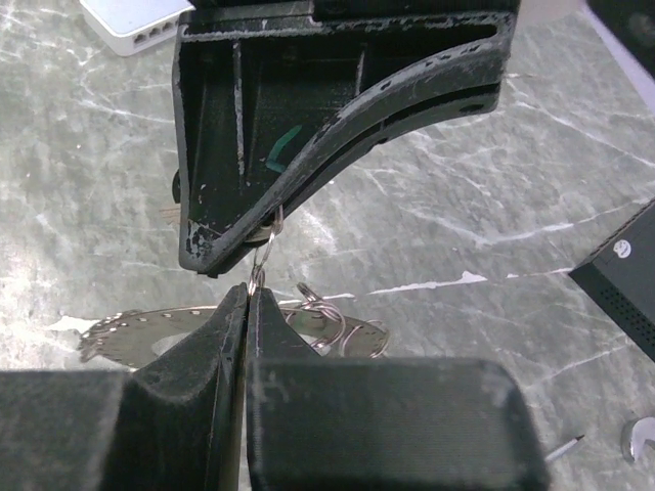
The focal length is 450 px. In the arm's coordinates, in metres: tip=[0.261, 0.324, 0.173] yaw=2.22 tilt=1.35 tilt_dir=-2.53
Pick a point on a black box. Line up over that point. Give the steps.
Black box: at (636, 275)
Spot straight below the gripper: (226, 385)
Error right in the picture ~ 0.318 m
Error up in the picture ~ 0.086 m
Picture right, in the arm's axes = (cos(yaw), sin(yaw)) = (cos(2.22), sin(2.22)) = (-0.605, 0.797)
Picture up, in the arm's axes = (-sin(yaw), cos(yaw)) = (-0.797, -0.605)
Move = error right * picture right + error up * picture up = 0.318 * (-0.605, 0.797) + 0.086 * (-0.797, -0.605) = (-0.261, 0.201) m
Target = tip + move = (0.261, 0.324) + (-0.261, 0.201) = (0.000, 0.525) m
Distance to move = sqrt((-0.261)**2 + 0.201**2) = 0.329 m
Lined up to begin with (within 0.02 m)? 0.329 >= 0.02, so no
